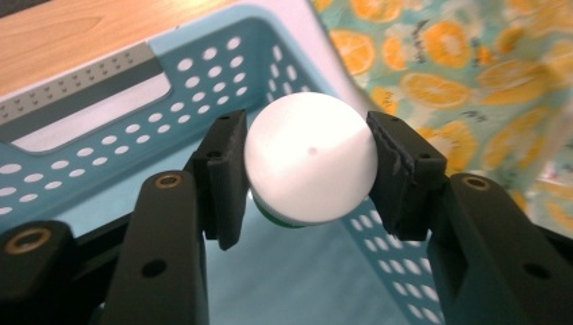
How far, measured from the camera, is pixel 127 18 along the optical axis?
10.69 inches

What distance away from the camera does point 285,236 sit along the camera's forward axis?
0.659 ft

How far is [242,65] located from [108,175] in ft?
0.394

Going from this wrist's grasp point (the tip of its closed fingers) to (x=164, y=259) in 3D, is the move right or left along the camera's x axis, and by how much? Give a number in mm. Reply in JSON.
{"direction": "left", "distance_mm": 25}

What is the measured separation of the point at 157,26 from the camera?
270 millimetres

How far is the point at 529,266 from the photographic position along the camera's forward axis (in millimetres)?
48

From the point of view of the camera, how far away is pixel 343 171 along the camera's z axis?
8.0 centimetres

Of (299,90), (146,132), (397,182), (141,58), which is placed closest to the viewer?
(397,182)

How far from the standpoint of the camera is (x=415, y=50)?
0.254 metres

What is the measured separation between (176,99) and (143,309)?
16.1cm

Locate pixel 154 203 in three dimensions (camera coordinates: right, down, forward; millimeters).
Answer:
(-28, 9, 63)

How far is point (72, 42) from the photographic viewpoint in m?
0.259

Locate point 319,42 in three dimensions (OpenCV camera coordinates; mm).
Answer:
(29, -105, 256)

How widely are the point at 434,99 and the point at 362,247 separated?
13.4 cm

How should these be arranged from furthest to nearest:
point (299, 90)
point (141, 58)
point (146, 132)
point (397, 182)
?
point (146, 132) > point (299, 90) > point (141, 58) > point (397, 182)

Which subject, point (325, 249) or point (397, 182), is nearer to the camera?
point (397, 182)

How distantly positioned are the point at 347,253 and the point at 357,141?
137 millimetres

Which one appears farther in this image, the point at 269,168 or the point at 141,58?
the point at 141,58

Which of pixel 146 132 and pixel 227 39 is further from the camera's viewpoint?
pixel 146 132

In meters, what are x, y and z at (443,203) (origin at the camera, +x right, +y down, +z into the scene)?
(0.038, 0.010, 0.070)

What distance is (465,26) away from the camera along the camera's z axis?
0.269 m

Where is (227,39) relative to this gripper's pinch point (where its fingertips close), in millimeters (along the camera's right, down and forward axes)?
(-38, -64, 57)

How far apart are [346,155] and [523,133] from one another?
0.178 metres

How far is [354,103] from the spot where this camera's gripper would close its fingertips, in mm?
145

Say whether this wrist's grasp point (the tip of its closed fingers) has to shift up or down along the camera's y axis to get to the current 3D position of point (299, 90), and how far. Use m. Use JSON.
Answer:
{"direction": "up", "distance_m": 0.037}

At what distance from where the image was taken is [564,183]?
22.7 centimetres
